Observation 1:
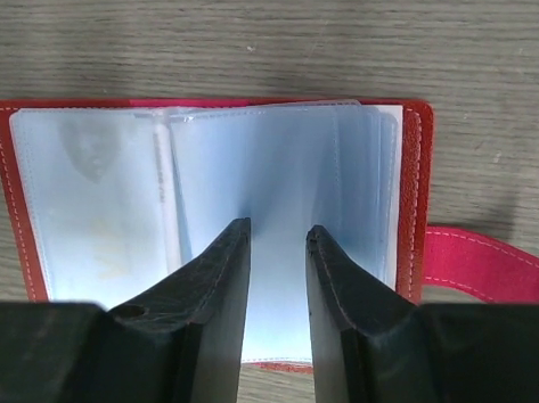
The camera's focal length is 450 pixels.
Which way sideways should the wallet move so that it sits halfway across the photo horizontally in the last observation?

right

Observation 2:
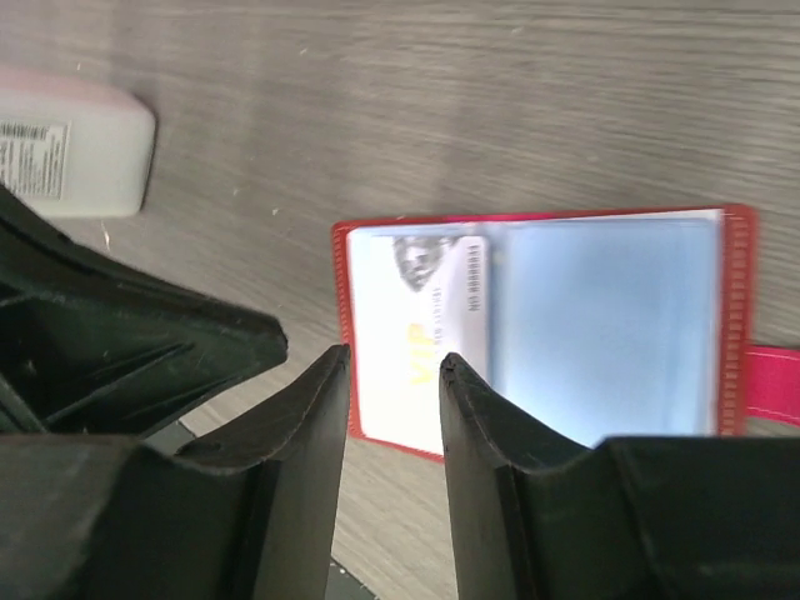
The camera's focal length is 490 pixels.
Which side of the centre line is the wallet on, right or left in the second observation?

right

